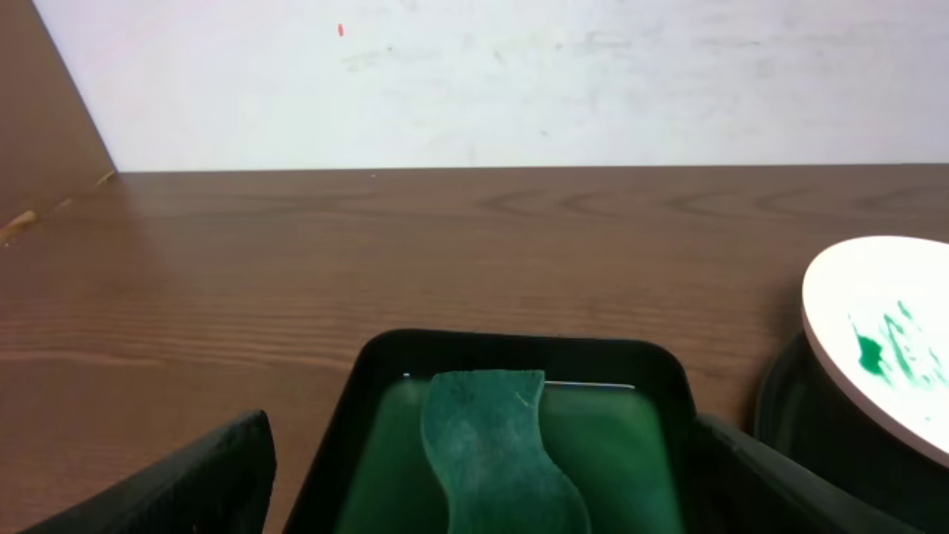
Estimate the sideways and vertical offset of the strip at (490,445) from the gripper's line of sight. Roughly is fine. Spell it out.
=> Zero inches to the right and five inches down.
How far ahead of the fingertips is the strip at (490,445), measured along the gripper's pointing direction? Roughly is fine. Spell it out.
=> Four inches.
